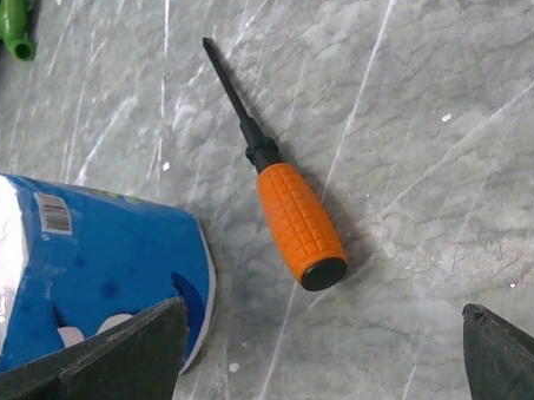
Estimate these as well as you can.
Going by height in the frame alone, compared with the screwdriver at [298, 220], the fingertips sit lower.
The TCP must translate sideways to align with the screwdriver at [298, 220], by 13 millimeters to the left.
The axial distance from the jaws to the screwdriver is 72 millimeters.
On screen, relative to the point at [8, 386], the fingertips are higher.
